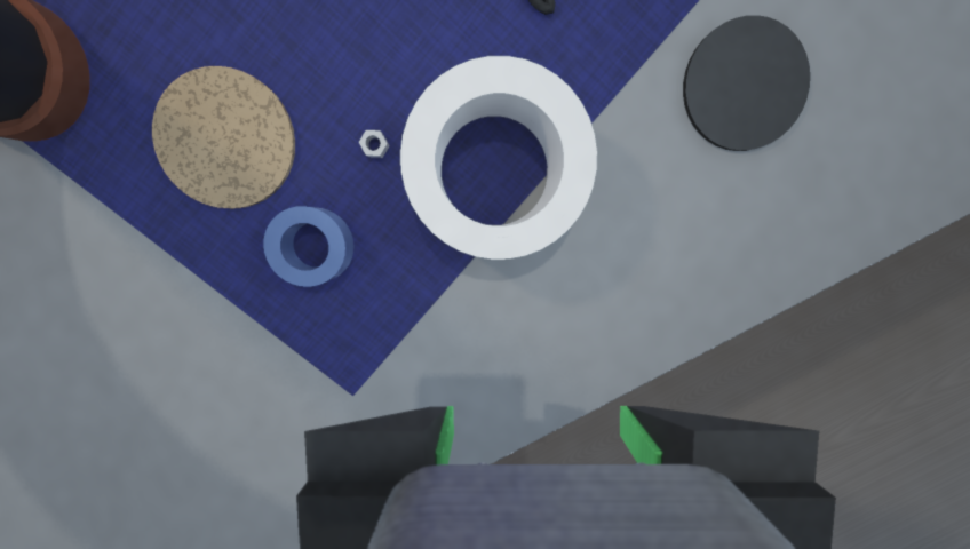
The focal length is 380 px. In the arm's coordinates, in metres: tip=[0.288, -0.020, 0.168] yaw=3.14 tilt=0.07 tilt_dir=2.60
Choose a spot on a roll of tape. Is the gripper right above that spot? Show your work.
Roll of tape: pixel (523, 104)
Going straight down, the gripper lands at: (500, 312)
Offset right in the image ~ 0.012 m
Offset up in the image ~ 0.137 m
Image right, in the arm's axes = (cos(yaw), sin(yaw)) = (cos(3.14), sin(3.14)) = (-1.000, 0.002)
Image up, in the arm's axes = (-sin(yaw), cos(yaw)) = (-0.002, -1.000)
Move = offset right * image right + offset up * image up = 0.012 * (-1.000, 0.002) + 0.137 * (-0.002, -1.000) = (-0.012, -0.137) m
New position = tip + move = (0.288, -0.020) + (-0.012, -0.137) = (0.276, -0.157) m
Distance to move = sqrt((-0.012)**2 + (-0.137)**2) = 0.138 m
Lined up (within 0.02 m)? 0.138 >= 0.02, so no
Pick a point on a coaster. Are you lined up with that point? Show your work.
Coaster: pixel (223, 137)
Going straight down, the gripper lands at: (500, 312)
Offset right in the image ~ -0.186 m
Offset up in the image ~ 0.127 m
Image right, in the arm's axes = (cos(yaw), sin(yaw)) = (cos(3.14), sin(3.14)) = (-1.000, 0.002)
Image up, in the arm's axes = (-sin(yaw), cos(yaw)) = (-0.002, -1.000)
Move = offset right * image right + offset up * image up = -0.186 * (-1.000, 0.002) + 0.127 * (-0.002, -1.000) = (0.186, -0.127) m
New position = tip + move = (0.288, -0.020) + (0.186, -0.127) = (0.474, -0.147) m
Distance to move = sqrt(0.186**2 + (-0.127)**2) = 0.225 m
Lined up (within 0.02 m)? 0.225 >= 0.02, so no
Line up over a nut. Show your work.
Nut: pixel (368, 137)
Going straight down, the gripper lands at: (500, 312)
Offset right in the image ~ -0.089 m
Offset up in the image ~ 0.125 m
Image right, in the arm's axes = (cos(yaw), sin(yaw)) = (cos(3.14), sin(3.14)) = (-1.000, 0.002)
Image up, in the arm's axes = (-sin(yaw), cos(yaw)) = (-0.002, -1.000)
Move = offset right * image right + offset up * image up = -0.089 * (-1.000, 0.002) + 0.125 * (-0.002, -1.000) = (0.089, -0.125) m
New position = tip + move = (0.288, -0.020) + (0.089, -0.125) = (0.377, -0.145) m
Distance to move = sqrt(0.089**2 + (-0.125)**2) = 0.153 m
Lined up already (within 0.02 m)? 0.153 >= 0.02, so no
